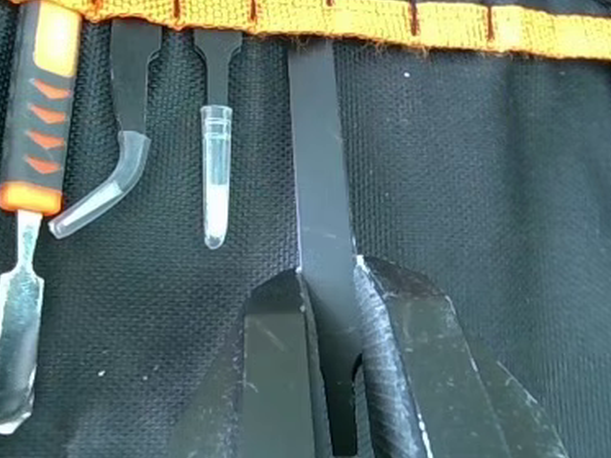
> Range to the tweezers located at (315, 157) in inches? No need to be exact. Return JSON.
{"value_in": 4}
> Is the surface at (122, 290) or is the surface at (482, 67) the farther one from the camera? Return JSON.
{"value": "surface at (482, 67)"}
> Which one is more distant from the lens: the orange strip located at (287, 8) or the surface at (140, 435)? Return JSON.
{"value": "orange strip located at (287, 8)"}
> Could you estimate how far the surface at (108, 275) is from the camera in inches? No need to be exact. Return JSON.
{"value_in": 4}
> Depth to the surface at (280, 161), please. Answer in inches. No need to be exact. Return JSON.
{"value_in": 5}
